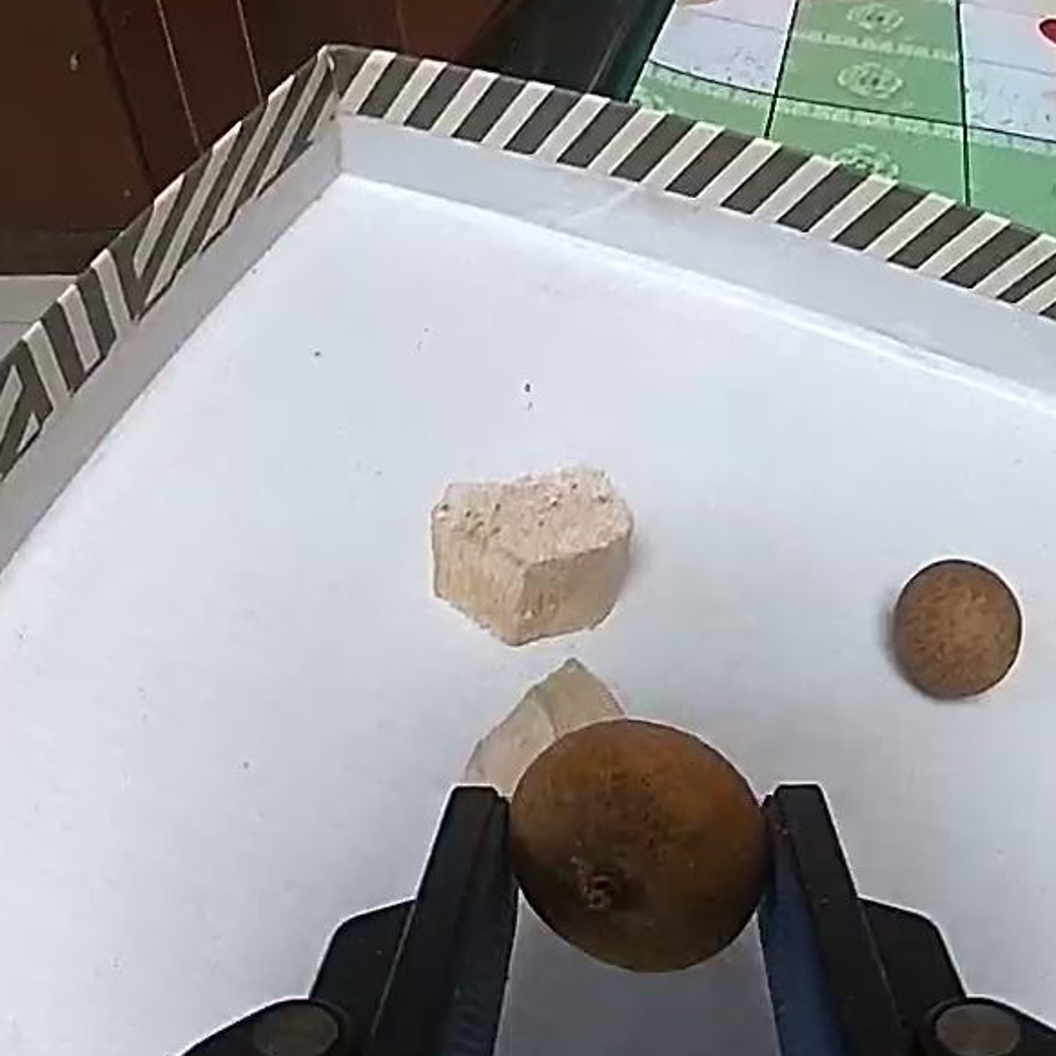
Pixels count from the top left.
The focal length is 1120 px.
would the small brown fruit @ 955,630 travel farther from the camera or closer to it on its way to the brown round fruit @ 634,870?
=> Closer.
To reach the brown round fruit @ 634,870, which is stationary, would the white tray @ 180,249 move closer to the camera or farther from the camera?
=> Closer.
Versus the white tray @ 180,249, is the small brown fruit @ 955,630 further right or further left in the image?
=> Right.
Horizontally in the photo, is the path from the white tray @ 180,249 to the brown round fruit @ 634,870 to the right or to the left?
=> Right.
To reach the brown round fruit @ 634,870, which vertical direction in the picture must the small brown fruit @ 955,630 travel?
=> Down.
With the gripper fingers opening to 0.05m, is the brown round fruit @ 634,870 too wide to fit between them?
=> No.
